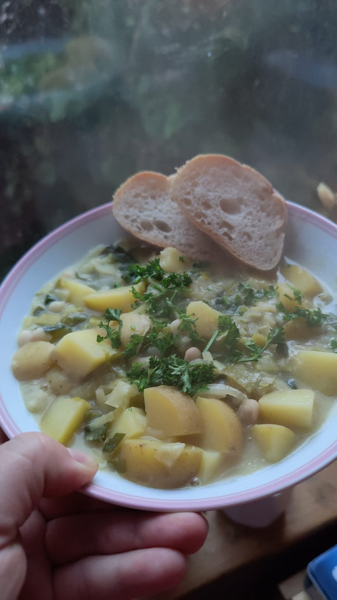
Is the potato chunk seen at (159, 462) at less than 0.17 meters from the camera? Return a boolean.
false
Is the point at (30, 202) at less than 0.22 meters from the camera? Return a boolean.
false
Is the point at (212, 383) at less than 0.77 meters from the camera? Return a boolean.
true
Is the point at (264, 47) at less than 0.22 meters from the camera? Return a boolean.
false
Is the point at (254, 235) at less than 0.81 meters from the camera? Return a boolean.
true
